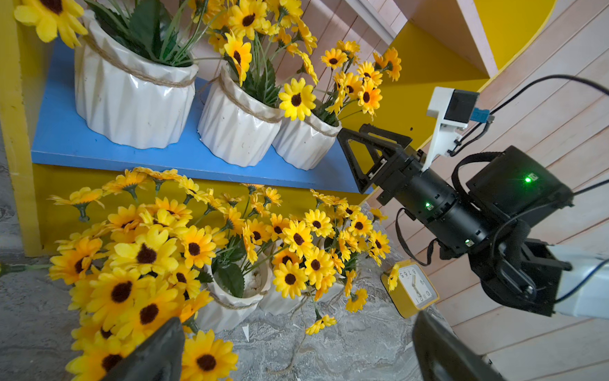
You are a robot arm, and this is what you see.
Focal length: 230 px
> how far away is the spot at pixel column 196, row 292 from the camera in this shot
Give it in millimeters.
190
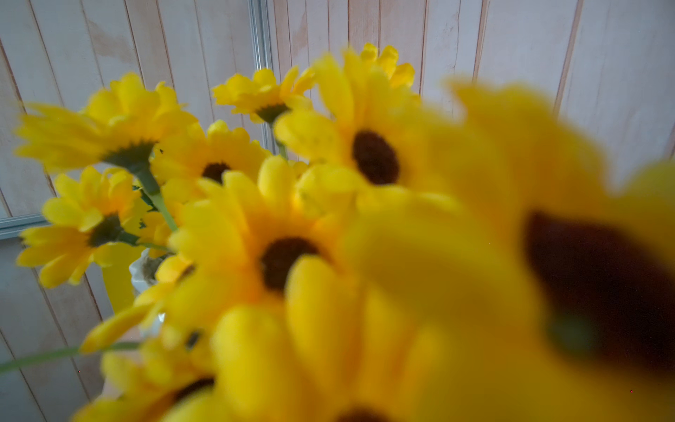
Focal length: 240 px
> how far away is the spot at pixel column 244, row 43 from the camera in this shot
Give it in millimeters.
576
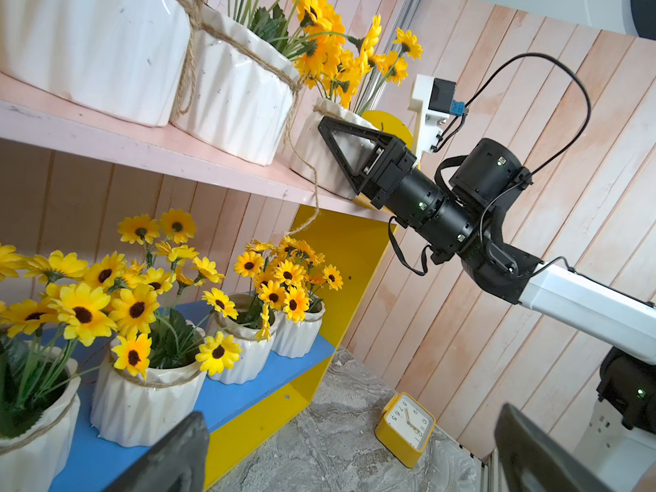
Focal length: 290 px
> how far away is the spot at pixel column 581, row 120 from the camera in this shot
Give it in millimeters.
610
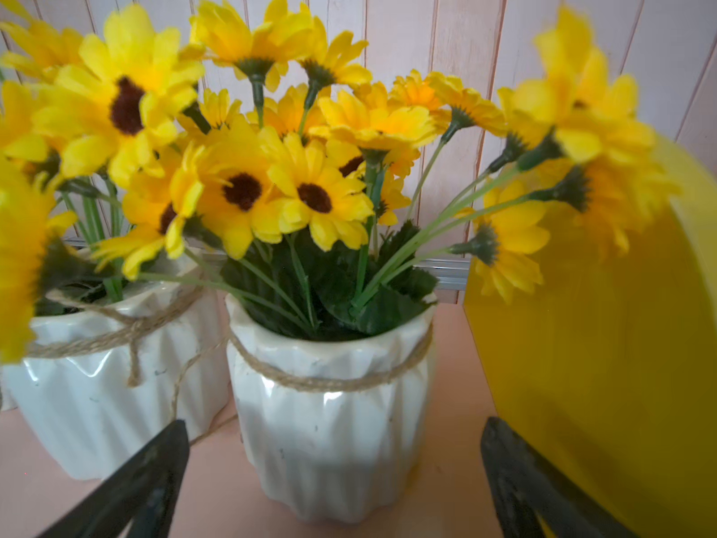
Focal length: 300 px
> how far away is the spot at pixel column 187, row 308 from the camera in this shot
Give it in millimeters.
131
